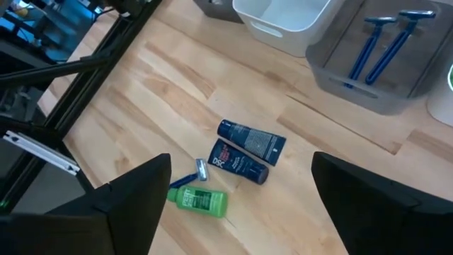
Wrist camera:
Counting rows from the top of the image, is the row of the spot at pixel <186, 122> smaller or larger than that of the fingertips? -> smaller
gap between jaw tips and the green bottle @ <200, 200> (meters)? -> 0.259
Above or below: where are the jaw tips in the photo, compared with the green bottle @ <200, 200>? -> above
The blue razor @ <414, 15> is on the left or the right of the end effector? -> right
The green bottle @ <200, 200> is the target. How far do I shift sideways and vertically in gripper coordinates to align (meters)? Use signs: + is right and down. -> -0.049, 0.170
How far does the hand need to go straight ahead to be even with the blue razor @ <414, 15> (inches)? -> 9.6
